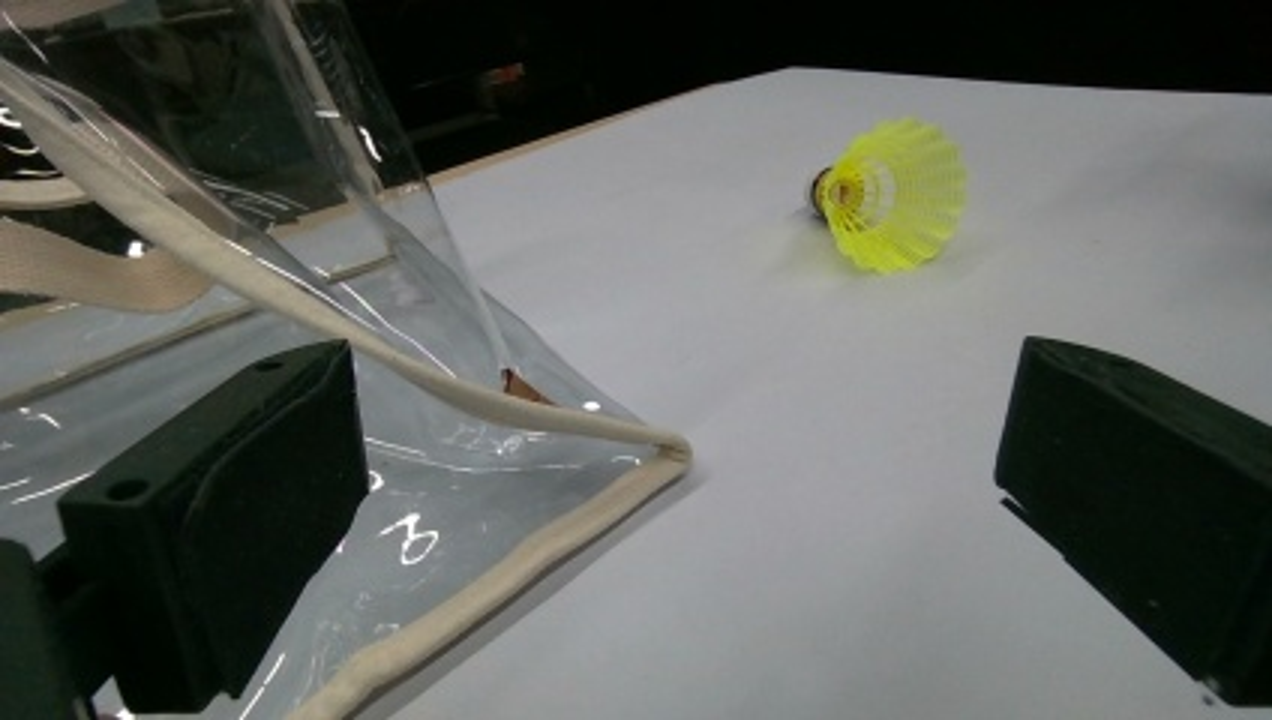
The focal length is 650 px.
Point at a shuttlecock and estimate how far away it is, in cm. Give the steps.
Location: (898, 196)
Opposite edges: (844, 253), (950, 138)
Span in pixels = sqrt((950 - 844)**2 + (253 - 138)**2) = 156 px
Physical span ~ 6.5 cm
Distance = focal length * physical span / span in pixels = 650 * 6.5 / 156 = 27.1 cm
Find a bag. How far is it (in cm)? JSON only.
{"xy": [226, 343], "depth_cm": 28.7}
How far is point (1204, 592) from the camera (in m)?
0.064
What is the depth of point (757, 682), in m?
0.143
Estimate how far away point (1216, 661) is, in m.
0.063
